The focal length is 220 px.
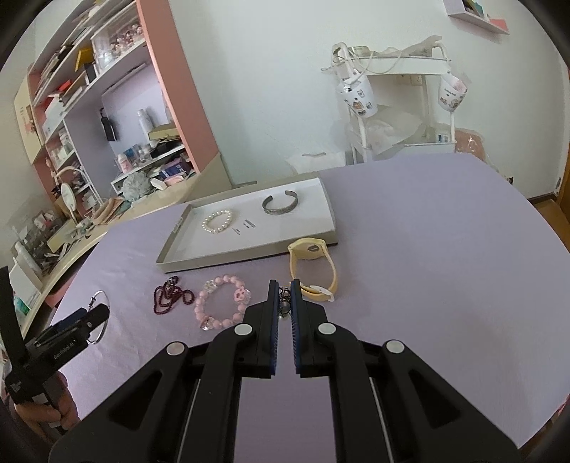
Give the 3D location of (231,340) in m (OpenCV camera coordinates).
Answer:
(-0.020, 0.040, 0.072)

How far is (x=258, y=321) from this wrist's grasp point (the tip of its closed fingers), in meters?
0.044

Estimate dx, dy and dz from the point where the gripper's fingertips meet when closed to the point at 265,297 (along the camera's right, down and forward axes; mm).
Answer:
(-24, 42, 126)

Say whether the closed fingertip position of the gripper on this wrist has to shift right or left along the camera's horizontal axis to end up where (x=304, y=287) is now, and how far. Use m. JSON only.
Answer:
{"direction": "right", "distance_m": 0.021}

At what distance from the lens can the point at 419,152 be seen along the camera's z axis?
1.950 feet

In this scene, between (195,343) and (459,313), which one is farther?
(195,343)

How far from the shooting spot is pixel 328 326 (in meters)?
0.077

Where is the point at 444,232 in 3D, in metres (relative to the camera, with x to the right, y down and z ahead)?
(0.227, 0.001, 0.253)

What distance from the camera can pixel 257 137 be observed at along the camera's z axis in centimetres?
88.8

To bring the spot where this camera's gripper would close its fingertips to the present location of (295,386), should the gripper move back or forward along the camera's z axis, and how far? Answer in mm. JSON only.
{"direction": "forward", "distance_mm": 37}

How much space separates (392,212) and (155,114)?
1.011 metres

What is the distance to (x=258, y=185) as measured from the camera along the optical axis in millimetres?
441

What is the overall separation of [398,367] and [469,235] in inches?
11.53

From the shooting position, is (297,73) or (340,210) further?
(297,73)

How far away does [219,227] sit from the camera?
39.4 centimetres

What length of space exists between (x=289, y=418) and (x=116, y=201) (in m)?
1.033

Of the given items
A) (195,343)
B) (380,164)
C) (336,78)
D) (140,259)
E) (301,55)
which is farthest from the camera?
(336,78)

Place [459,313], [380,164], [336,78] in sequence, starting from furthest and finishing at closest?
1. [336,78]
2. [380,164]
3. [459,313]

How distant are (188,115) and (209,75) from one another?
0.224m

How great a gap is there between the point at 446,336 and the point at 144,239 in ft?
1.929

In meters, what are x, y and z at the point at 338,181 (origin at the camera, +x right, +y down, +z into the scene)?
(0.107, -0.099, 0.420)

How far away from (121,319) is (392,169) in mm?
590

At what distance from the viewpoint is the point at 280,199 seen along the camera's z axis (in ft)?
1.359

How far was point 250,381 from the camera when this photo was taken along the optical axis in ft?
0.584

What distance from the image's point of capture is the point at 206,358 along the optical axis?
0.202ft

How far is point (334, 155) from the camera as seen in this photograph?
871 mm

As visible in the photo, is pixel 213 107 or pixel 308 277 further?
pixel 213 107
